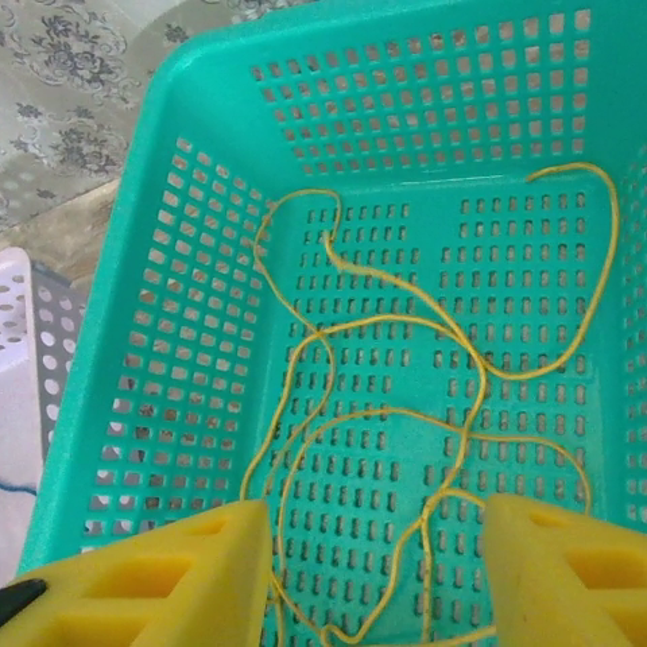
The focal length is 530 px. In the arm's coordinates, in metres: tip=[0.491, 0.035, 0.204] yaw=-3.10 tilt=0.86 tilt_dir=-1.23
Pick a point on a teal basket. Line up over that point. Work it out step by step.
Teal basket: at (421, 108)
Spot straight below the gripper: (498, 523)
Offset right in the image ~ -0.011 m
Offset up in the image ~ 0.203 m
Image right, in the arm's axes = (cos(yaw), sin(yaw)) = (cos(-3.10), sin(-3.10)) = (-0.999, -0.042)
Image up, in the arm's axes = (-sin(yaw), cos(yaw)) = (0.042, -0.999)
Move = offset right * image right + offset up * image up = -0.011 * (-0.999, -0.042) + 0.203 * (0.042, -0.999) = (0.020, -0.202) m
New position = tip + move = (0.491, 0.035) + (0.020, -0.202) = (0.511, -0.167) m
Length of the move = sqrt(0.020**2 + (-0.202)**2) = 0.203 m
Already lined up (within 0.02 m)? 0.203 >= 0.02, so no
